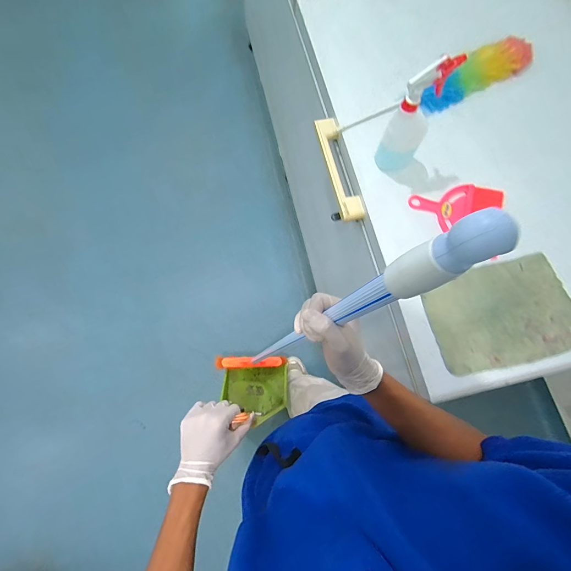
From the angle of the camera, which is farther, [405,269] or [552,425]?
[552,425]

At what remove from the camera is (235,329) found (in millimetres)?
1431

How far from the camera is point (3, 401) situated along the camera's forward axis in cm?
136.1

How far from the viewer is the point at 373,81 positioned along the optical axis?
0.79 meters

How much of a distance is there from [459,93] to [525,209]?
1.134ft

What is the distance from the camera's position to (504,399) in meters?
1.40

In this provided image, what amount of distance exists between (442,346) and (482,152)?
1.674 feet

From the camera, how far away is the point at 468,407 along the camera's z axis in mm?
1469

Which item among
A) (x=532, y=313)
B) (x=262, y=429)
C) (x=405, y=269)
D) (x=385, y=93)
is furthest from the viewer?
(x=262, y=429)

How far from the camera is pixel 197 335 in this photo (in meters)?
1.41

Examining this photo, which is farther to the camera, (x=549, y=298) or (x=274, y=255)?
(x=274, y=255)

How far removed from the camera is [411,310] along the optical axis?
24.58 inches

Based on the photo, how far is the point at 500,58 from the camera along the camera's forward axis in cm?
75.4

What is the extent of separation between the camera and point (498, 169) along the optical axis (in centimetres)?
75.7

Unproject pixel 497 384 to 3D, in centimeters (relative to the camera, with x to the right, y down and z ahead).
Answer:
(39.6, 18.5, 57.8)

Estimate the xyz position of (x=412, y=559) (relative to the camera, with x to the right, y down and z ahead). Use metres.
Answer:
(0.081, 0.175, 0.197)

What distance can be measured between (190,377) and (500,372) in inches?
44.72

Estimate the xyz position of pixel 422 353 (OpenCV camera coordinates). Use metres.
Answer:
(0.269, 0.135, 0.608)

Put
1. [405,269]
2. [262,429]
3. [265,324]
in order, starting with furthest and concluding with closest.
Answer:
[265,324] → [262,429] → [405,269]

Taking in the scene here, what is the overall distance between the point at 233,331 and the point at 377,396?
1.12m

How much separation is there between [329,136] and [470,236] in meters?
0.69

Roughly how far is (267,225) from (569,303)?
3.935 feet

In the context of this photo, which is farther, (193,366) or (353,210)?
(193,366)
